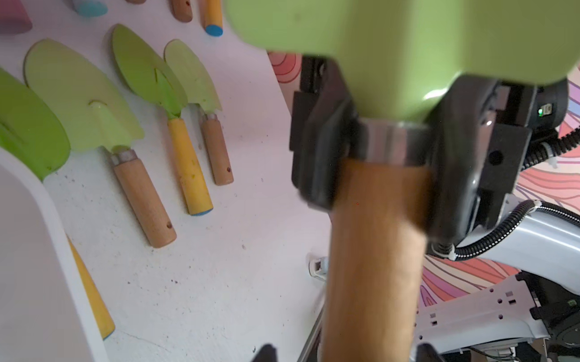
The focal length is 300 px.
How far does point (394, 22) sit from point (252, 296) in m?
0.392

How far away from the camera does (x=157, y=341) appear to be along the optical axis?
0.285 metres

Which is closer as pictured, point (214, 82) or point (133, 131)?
point (133, 131)

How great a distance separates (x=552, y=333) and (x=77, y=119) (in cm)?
52.2

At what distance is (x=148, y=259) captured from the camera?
0.304m

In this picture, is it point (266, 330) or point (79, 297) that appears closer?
point (79, 297)

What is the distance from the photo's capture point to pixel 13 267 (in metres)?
0.196

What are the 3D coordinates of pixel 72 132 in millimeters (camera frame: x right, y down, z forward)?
(-170, -36, 282)

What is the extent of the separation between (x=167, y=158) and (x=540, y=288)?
1.515 ft

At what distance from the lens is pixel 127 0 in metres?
0.381

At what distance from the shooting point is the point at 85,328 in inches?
7.10

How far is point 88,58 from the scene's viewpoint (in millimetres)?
321

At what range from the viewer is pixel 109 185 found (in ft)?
0.977

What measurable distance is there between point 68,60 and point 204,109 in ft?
0.464

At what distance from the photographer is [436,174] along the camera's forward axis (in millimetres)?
61

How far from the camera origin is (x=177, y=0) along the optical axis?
437 mm

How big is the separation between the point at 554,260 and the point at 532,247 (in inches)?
1.25

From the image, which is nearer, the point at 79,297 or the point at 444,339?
the point at 79,297

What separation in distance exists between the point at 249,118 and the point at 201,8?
6.48 inches

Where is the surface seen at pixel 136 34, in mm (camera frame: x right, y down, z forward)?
(-162, -150, 374)

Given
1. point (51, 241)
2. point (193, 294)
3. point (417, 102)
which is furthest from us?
point (193, 294)

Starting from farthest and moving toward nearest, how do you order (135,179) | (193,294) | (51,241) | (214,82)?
(214,82)
(193,294)
(135,179)
(51,241)

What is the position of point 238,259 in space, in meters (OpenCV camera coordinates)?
(-0.061, 0.095, 0.401)
